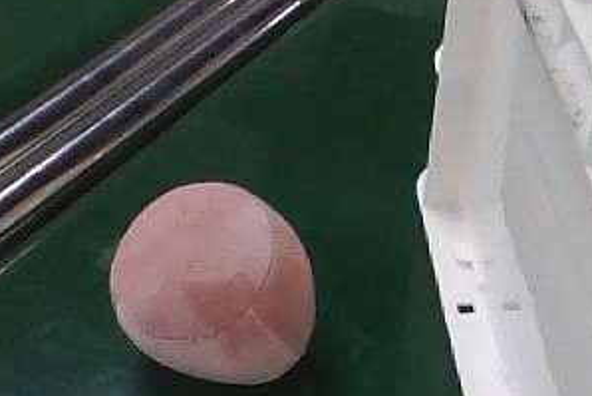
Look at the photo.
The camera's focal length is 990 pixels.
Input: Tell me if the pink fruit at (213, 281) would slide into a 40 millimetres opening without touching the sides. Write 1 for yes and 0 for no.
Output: 0
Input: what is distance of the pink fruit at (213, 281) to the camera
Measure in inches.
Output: 15.2 inches
